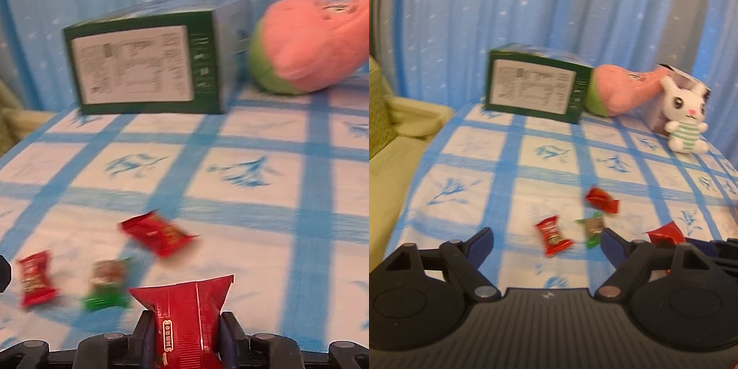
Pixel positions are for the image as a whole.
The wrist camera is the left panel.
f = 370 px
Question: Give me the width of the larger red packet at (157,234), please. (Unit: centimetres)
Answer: 2.5 centimetres, roughly.

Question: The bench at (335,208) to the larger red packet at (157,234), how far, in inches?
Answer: 5.4 inches

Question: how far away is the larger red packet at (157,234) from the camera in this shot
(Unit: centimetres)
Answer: Close to 25.2 centimetres.

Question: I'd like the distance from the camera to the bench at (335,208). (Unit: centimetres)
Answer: I'd say 26.8 centimetres.

